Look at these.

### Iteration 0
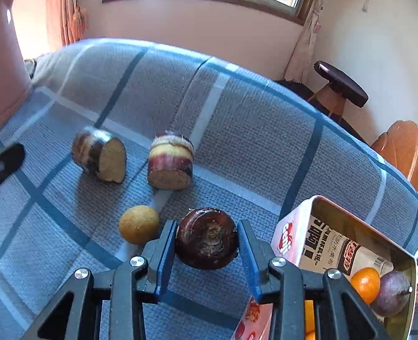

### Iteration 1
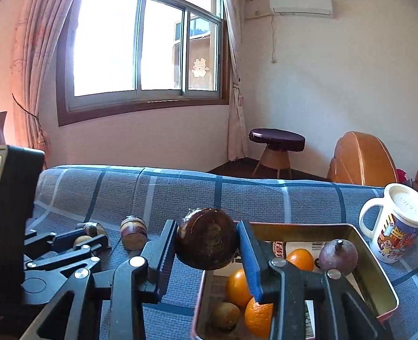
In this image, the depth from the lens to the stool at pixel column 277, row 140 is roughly 174.7 cm.
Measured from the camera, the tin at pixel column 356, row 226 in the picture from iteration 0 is 12.3 cm away.
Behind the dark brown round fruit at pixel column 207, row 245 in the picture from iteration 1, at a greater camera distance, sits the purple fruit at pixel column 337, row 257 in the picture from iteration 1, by 5.9 cm.
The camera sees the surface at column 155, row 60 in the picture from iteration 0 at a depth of 18.0 cm.
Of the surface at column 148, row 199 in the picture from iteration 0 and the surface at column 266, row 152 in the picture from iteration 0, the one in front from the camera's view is the surface at column 148, row 199 in the picture from iteration 0.
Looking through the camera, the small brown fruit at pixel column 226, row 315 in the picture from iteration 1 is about 12.7 cm away.
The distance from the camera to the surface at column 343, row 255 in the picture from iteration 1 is 15.9 cm.
